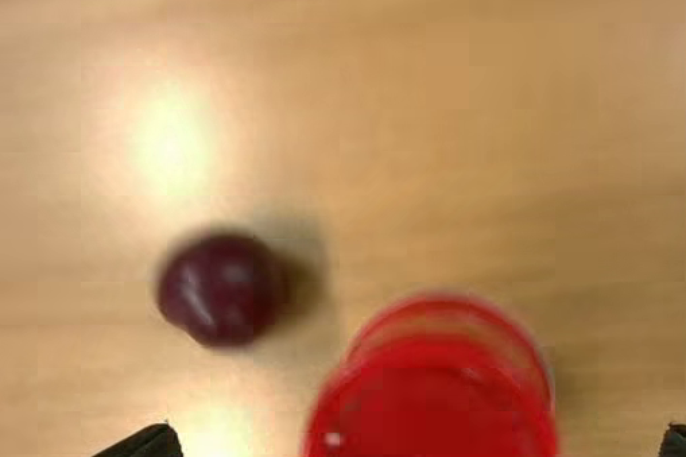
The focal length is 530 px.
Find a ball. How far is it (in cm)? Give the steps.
Location: (220, 287)
Edges: (171, 254), (279, 322)
Apparent span = sqrt((279 - 171)^2 + (322 - 254)^2) = 128 px
True span ≈ 5.1 cm
Distance from the camera = focal length * true span / apparent span = 530 * 5.1 / 128 = 21.1 cm
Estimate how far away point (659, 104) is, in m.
0.241
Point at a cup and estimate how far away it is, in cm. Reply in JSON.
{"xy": [433, 454], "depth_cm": 11.8}
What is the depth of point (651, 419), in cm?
22.6
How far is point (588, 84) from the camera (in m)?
0.244
